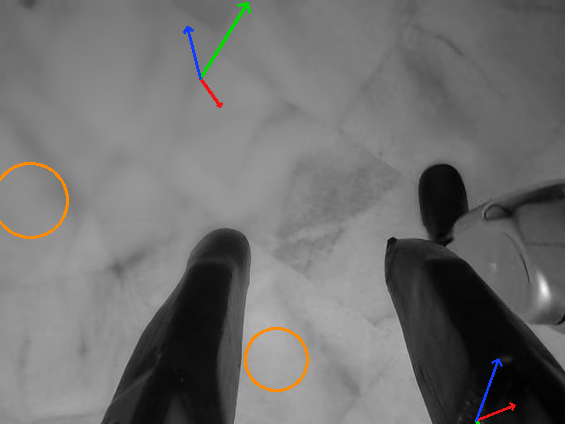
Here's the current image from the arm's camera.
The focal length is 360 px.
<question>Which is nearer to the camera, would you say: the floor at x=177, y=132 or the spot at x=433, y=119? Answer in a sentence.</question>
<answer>The spot at x=433, y=119 is the nearer one.</answer>
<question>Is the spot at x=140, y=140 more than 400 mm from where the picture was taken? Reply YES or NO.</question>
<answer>YES</answer>
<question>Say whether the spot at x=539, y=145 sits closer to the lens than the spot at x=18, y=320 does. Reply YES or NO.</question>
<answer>YES</answer>
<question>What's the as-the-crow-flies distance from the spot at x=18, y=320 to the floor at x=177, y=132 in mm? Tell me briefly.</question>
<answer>About 626 mm.</answer>
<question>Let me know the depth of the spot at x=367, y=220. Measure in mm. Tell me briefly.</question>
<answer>Somewhere near 628 mm.</answer>
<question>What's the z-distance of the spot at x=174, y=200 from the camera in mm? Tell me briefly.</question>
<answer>Approximately 710 mm.</answer>
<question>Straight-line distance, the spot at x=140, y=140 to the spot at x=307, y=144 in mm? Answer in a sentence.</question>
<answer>They're about 343 mm apart.</answer>
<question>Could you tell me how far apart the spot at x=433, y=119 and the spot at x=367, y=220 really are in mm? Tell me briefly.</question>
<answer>Somewhere around 198 mm.</answer>
